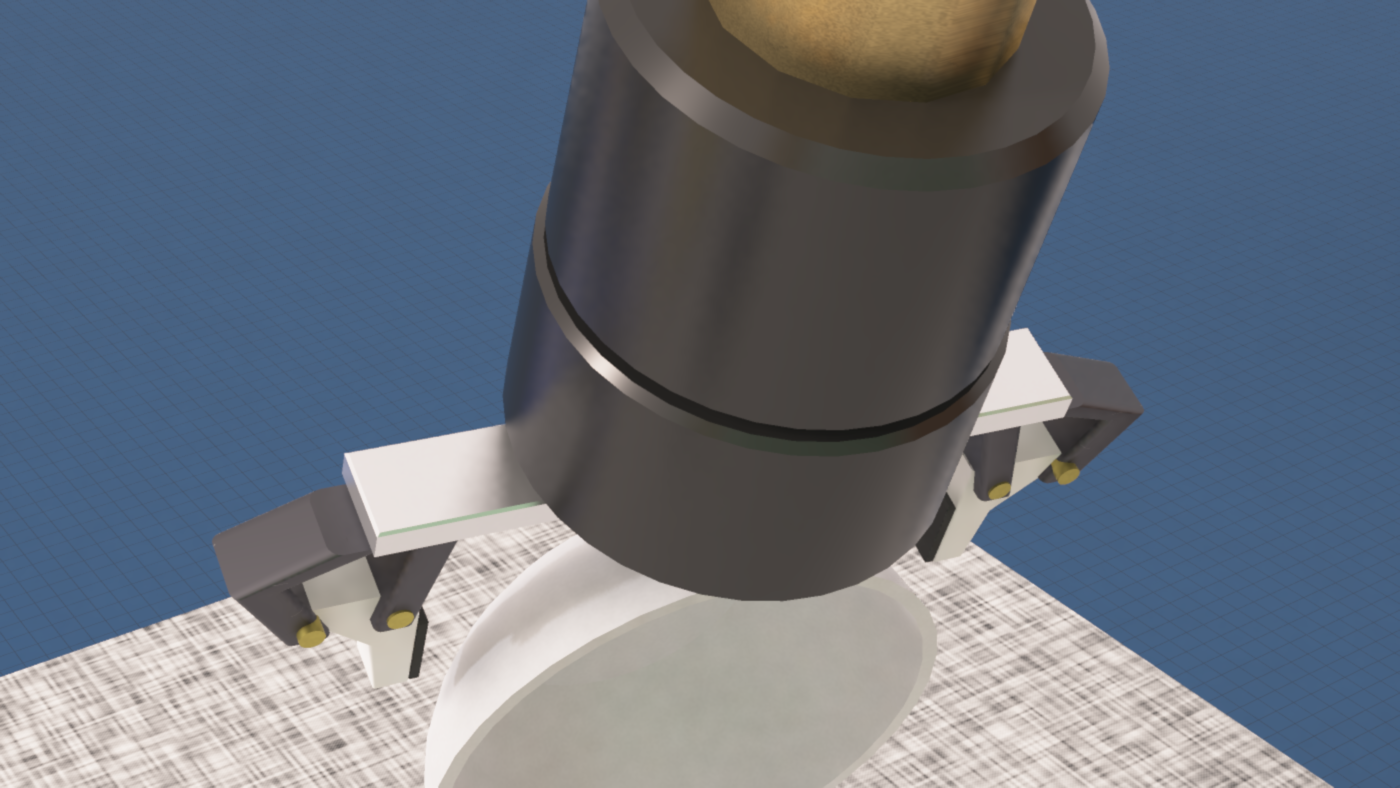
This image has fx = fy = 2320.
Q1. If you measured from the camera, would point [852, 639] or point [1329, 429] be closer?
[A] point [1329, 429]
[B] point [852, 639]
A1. [B] point [852, 639]

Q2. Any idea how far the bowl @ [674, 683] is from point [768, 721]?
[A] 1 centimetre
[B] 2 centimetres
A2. [B] 2 centimetres

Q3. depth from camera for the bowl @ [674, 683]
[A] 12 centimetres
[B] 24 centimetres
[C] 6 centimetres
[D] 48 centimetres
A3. [D] 48 centimetres

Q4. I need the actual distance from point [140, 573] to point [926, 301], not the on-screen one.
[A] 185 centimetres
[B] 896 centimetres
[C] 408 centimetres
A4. [A] 185 centimetres

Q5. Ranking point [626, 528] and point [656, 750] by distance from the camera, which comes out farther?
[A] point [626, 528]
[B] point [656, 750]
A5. [B] point [656, 750]

